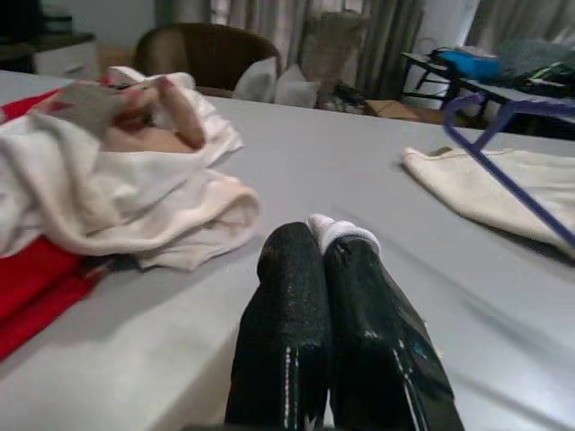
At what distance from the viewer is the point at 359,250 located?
0.264 feet

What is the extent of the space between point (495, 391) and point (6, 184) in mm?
316

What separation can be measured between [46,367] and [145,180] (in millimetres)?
119

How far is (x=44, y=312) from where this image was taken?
21.2 centimetres

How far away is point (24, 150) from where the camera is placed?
0.213 metres

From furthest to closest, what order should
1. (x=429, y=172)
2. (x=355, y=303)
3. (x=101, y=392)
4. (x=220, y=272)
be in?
1. (x=429, y=172)
2. (x=220, y=272)
3. (x=101, y=392)
4. (x=355, y=303)

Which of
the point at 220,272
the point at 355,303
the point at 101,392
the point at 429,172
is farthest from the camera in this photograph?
the point at 429,172

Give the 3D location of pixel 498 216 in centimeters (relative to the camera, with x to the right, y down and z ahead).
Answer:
(22.4, 0.1, 39.2)

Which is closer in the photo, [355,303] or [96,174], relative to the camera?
[355,303]

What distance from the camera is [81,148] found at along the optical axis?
0.730ft

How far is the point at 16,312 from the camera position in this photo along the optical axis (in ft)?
0.652

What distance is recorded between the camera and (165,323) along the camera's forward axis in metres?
0.236

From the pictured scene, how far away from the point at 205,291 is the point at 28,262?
0.109m

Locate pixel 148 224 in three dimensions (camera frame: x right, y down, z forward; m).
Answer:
(-0.091, 0.005, 0.236)

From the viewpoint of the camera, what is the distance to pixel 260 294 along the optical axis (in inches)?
2.80

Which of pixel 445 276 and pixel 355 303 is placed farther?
pixel 445 276

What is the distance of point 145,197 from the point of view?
23.5cm

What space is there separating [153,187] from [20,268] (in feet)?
0.284

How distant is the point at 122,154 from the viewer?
229 mm

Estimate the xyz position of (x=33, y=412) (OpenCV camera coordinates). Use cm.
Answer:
(-12.6, 9.7, 18.0)

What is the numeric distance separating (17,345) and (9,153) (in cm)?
10.9

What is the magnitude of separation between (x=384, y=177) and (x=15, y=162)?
1.282 ft

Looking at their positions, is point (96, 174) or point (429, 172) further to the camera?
point (429, 172)
